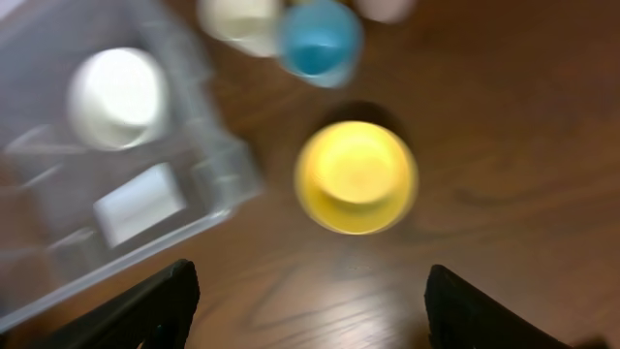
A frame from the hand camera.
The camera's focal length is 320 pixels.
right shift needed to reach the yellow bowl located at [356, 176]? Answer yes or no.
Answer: Yes
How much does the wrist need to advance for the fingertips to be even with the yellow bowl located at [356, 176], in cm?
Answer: 26.5
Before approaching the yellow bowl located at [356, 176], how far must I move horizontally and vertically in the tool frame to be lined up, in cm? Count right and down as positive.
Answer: [5.6, 8.7]
